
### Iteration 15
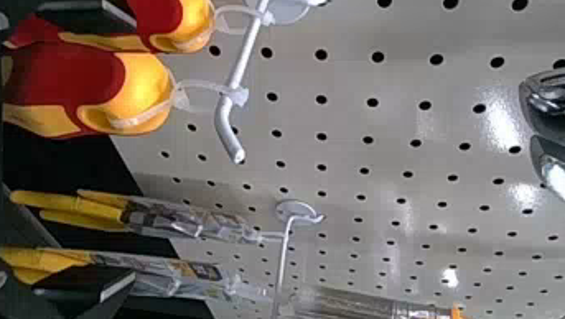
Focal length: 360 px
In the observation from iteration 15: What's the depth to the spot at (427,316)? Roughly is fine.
0.20 meters
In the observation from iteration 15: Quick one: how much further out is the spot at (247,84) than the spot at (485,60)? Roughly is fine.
0.04 meters

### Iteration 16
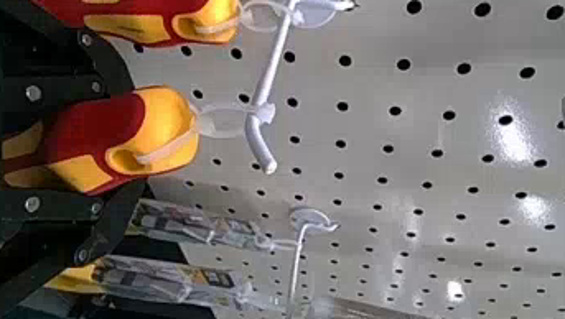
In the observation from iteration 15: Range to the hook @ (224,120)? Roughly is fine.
0.10 meters
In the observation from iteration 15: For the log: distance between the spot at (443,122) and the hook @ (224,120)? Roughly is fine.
0.15 meters
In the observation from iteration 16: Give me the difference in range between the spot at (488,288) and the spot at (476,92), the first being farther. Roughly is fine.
0.13 meters
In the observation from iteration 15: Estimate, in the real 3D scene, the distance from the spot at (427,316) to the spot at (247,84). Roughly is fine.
0.17 meters
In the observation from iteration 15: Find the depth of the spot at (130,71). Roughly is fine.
0.11 meters
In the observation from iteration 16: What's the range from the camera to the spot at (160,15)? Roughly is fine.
0.14 meters
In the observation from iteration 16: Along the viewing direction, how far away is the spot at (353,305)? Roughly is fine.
0.21 meters
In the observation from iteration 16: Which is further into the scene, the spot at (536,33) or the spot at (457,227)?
the spot at (457,227)
